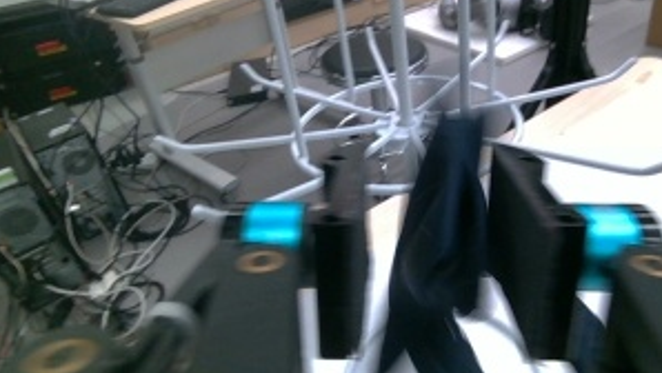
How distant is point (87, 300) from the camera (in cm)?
138.3

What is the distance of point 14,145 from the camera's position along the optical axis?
4.708ft

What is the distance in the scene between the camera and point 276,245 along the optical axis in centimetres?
7.5

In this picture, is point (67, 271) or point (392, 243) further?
point (67, 271)

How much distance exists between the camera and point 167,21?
122.4cm

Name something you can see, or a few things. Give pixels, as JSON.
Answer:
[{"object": "navy tie", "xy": [438, 229]}]

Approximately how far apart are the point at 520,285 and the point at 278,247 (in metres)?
0.04

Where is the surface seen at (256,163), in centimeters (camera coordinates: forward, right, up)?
(183.0, -26.9, 8.9)

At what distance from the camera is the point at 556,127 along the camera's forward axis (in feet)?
1.79

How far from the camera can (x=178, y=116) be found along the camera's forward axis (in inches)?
88.67

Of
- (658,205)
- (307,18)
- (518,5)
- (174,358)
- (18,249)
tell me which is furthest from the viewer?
(307,18)

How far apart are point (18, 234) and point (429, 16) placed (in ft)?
7.35

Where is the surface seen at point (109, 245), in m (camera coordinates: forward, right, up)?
(1.548, -0.663, -0.176)

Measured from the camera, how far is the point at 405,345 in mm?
114

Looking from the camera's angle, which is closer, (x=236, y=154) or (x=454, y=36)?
(x=236, y=154)

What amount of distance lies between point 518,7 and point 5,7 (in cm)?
239.1

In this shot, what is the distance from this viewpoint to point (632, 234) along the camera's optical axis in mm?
72

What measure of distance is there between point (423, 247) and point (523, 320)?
2.6 cm
